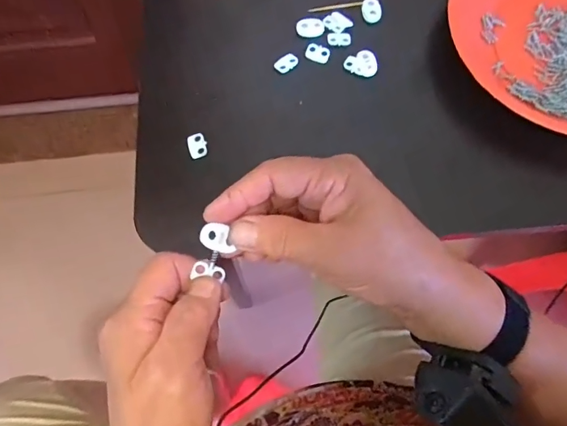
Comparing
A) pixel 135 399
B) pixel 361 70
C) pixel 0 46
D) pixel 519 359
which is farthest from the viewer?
pixel 0 46

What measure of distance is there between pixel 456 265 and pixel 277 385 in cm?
75.9

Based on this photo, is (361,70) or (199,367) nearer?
(199,367)

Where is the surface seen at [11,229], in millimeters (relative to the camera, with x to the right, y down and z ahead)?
(-806, 48, 1260)

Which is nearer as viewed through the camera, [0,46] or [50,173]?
[0,46]

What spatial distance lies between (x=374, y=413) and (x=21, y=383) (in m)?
0.401

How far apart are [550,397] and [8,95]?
138.7 centimetres

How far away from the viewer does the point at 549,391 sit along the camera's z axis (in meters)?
0.252

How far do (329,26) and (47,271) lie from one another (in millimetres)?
1241

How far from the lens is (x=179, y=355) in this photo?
195mm

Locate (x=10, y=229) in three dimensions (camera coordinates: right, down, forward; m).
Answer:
(-0.808, 0.049, 1.257)

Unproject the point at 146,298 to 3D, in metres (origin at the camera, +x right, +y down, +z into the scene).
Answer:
(-0.069, 0.043, 0.212)

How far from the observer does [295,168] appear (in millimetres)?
223

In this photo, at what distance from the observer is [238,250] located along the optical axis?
234 millimetres

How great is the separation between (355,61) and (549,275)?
52.4 cm

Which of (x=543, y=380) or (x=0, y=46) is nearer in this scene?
(x=543, y=380)

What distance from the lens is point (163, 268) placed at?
0.223 m

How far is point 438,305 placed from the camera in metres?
0.226

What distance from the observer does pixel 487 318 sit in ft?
0.766

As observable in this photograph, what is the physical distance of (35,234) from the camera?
1280mm

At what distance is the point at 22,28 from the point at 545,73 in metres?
1.265

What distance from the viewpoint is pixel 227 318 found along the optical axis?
3.178 feet

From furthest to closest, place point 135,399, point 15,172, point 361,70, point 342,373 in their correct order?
point 15,172 > point 342,373 > point 361,70 > point 135,399
